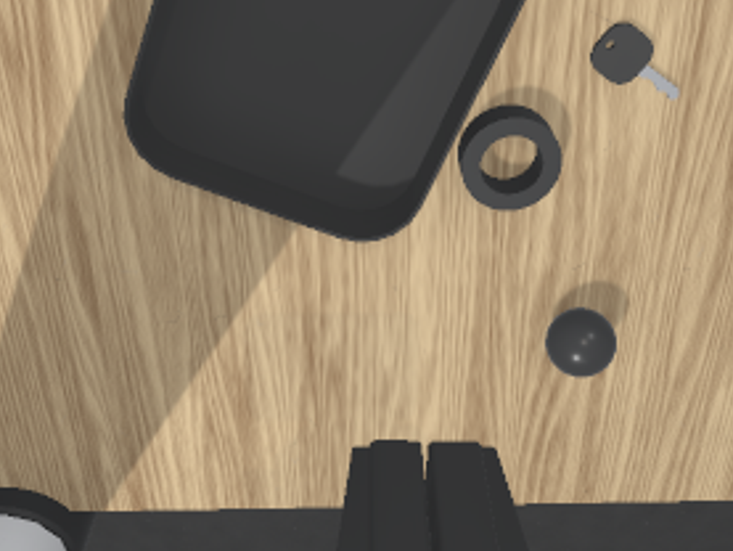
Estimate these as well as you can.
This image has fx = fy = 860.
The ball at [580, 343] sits 47.5 centimeters from the camera.
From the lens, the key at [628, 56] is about 42.6 centimeters away.
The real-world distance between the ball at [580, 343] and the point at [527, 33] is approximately 16.9 centimeters.
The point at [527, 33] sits 42.3 centimeters from the camera.
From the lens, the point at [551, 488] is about 58.1 centimeters away.
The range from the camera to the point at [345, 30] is 41.8 centimeters.
